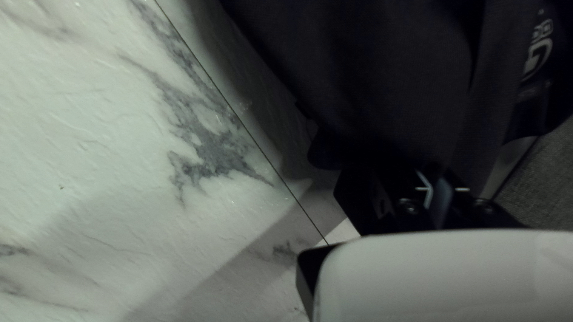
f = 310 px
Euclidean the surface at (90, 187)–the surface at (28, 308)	73 millimeters
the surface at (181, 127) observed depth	160 millimeters
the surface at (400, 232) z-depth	100 millimeters
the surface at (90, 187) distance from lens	153 millimeters
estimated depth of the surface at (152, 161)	160 millimeters
